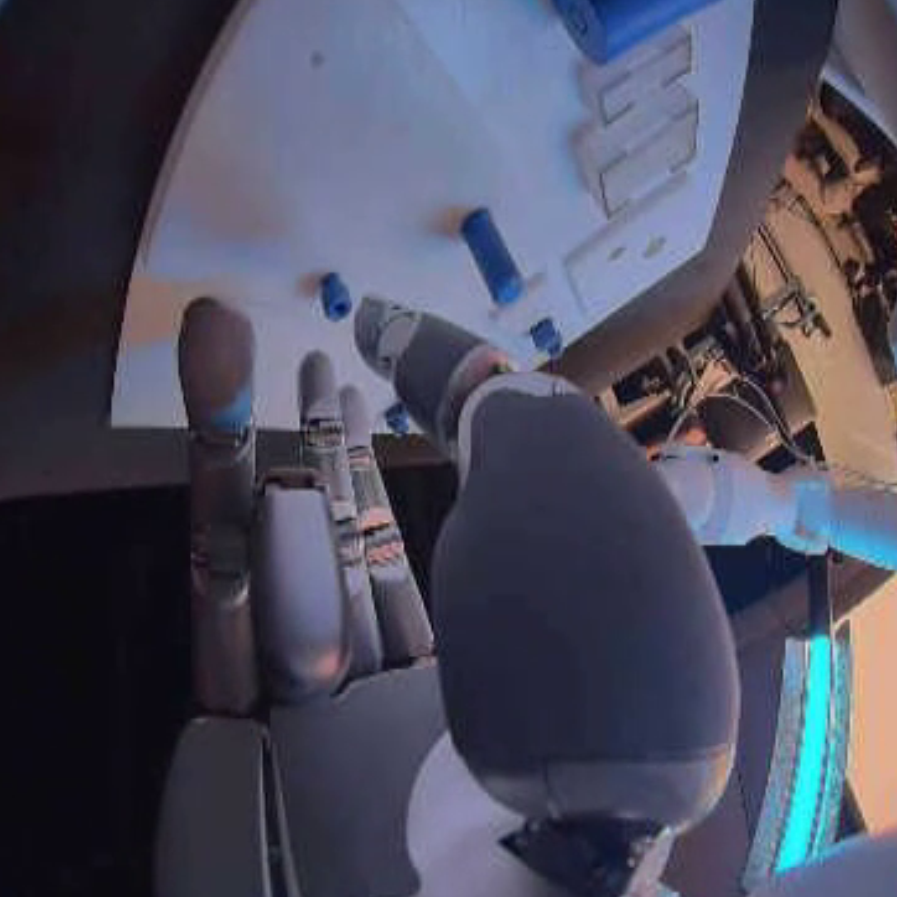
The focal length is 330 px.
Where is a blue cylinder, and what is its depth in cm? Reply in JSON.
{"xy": [484, 236], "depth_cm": 14.1}
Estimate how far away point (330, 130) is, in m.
0.091
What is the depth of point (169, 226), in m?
0.085
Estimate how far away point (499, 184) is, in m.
0.144
